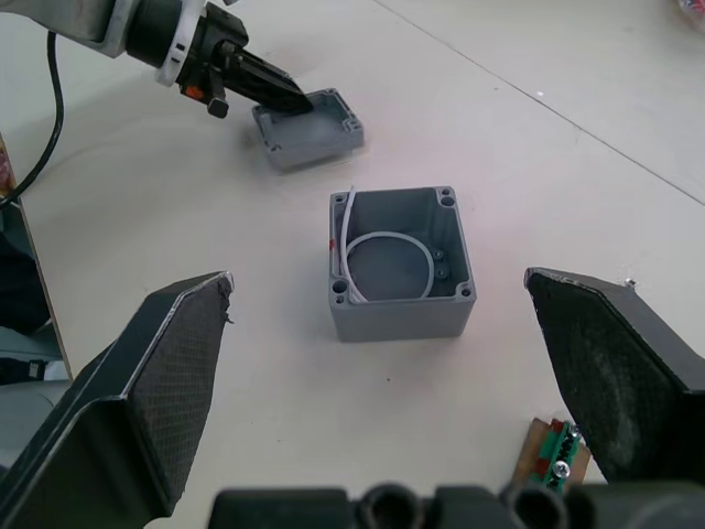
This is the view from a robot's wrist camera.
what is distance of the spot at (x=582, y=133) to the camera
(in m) 0.334
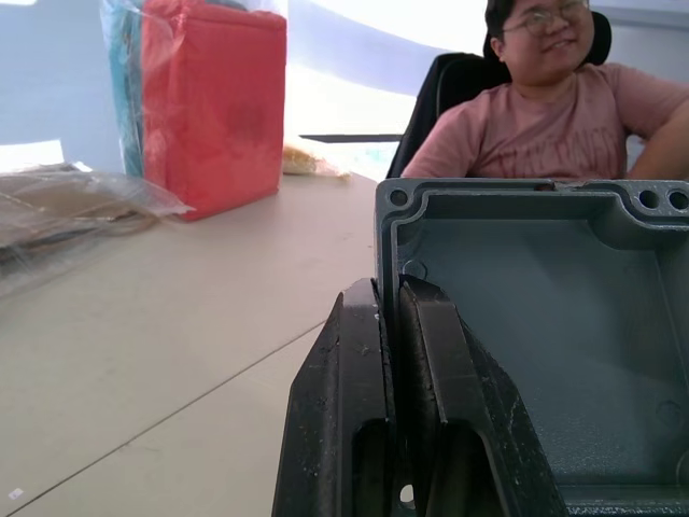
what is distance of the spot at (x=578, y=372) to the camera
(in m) 0.098
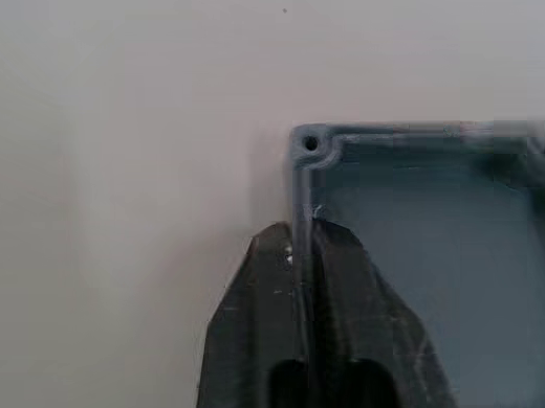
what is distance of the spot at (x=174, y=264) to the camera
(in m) 0.098
